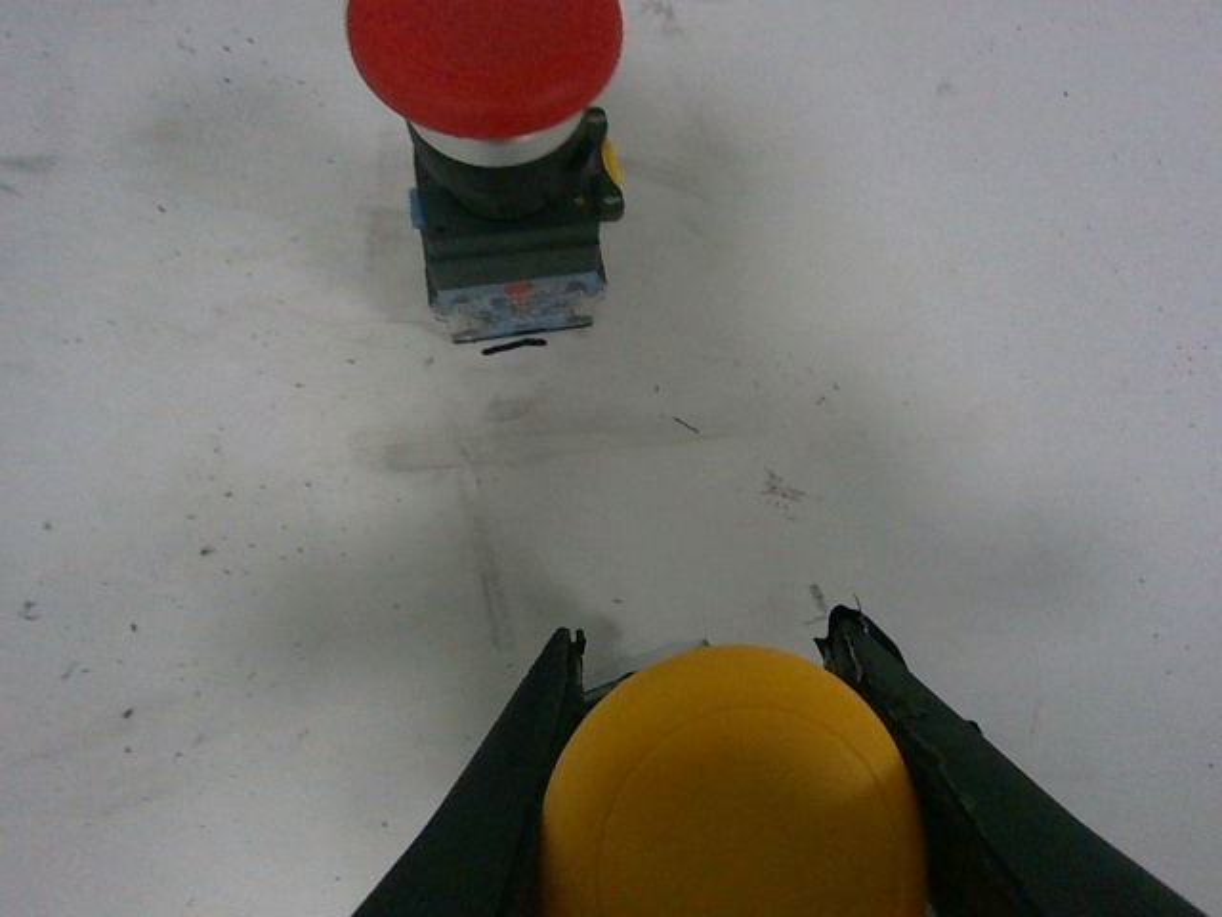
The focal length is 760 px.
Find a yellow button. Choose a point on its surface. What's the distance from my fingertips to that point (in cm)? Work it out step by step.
Where the fingertips would meet: pixel (672, 639), depth ≈ 10.0 cm
Yellow button: pixel (732, 784), depth ≈ 7.0 cm
Ahead = object depth - fingertip depth = 7.0 - 10.0 = -3.0 cm
Right of the fingertips ≈ 0.3 cm
Down from the fingertips ≈ 0.7 cm
Distance = sqrt(ahead^2 + right^2 + down^2) = sqrt((-3.0)^2 + 0.3^2 + 0.7^2) = 3.1 cm
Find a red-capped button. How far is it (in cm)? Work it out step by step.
Pixel: (468, 67)
Opposite edges: (359, 69), (613, 69)
Apparent span = 613 - 359 = 254 px
True span ≈ 3.4 cm
Distance from the camera = focal length * true span / apparent span = 760 * 3.4 / 254 = 10.2 cm
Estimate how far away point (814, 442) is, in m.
0.17
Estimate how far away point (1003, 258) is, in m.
0.19
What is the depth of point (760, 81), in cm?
19.6
